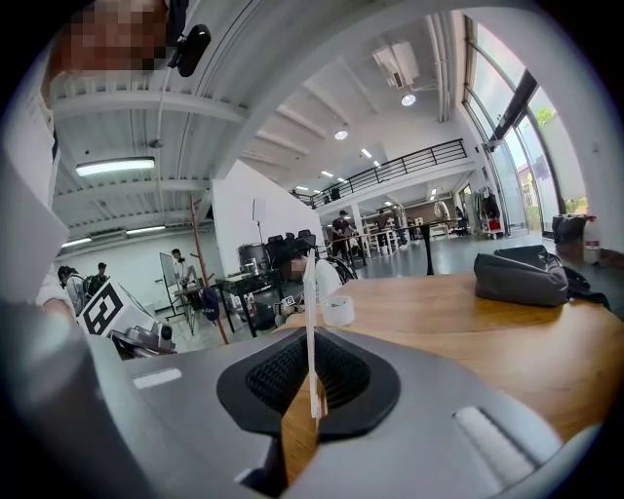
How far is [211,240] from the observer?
3956mm

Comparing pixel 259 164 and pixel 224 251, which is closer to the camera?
pixel 224 251

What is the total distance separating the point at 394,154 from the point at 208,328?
721.6 centimetres

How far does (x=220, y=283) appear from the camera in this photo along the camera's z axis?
168.1cm

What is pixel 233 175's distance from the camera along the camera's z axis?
269.5cm

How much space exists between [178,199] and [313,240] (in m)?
3.395

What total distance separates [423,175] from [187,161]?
630.1cm

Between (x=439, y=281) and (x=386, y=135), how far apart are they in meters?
5.740

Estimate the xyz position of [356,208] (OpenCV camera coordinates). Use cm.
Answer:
(174.1, -175.4, 557.9)

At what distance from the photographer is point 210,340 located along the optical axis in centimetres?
169.9

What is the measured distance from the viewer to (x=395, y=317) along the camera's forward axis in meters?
0.384

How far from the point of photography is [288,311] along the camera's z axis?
1.058 m

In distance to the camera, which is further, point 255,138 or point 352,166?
point 352,166

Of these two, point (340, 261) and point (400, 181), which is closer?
point (340, 261)

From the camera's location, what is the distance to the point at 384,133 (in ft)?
12.886

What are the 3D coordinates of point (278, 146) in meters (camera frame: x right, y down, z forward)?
(-1.143, -3.541, 4.250)

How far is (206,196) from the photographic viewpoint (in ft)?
8.702
